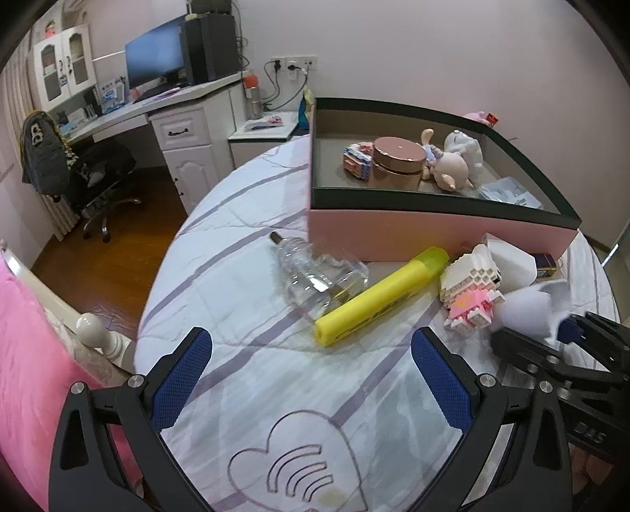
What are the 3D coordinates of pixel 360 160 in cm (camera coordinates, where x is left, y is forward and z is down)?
(-5.0, 21.6, -9.4)

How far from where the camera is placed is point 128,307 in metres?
0.931

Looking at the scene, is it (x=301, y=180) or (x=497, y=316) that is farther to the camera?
(x=301, y=180)

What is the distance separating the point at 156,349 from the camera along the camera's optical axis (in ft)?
0.410

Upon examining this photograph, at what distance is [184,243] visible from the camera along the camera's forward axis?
0.606 ft

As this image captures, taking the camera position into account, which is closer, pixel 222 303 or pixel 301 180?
pixel 222 303

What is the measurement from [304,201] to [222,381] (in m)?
0.159

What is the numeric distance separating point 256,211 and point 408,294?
140 mm

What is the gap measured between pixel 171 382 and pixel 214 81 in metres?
1.185

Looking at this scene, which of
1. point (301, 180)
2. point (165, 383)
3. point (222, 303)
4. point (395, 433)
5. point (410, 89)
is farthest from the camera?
point (410, 89)

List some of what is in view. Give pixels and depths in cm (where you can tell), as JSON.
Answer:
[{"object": "copper tin", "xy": [400, 162], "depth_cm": 16.1}, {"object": "yellow tube", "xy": [380, 295], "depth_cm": 12.8}, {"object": "round worktop", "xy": [221, 276], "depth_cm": 15.9}, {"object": "heart emblem", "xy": [295, 461], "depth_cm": 8.6}, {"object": "clear glass bottle", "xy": [319, 276]}]

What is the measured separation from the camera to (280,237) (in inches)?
6.82

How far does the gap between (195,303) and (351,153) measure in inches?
7.67

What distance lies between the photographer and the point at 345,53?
905mm

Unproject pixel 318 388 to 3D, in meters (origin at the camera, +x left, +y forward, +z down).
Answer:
(-0.005, 0.112, 0.067)

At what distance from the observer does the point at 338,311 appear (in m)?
0.124

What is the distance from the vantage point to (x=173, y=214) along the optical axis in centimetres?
134.7

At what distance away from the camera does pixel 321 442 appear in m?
0.093
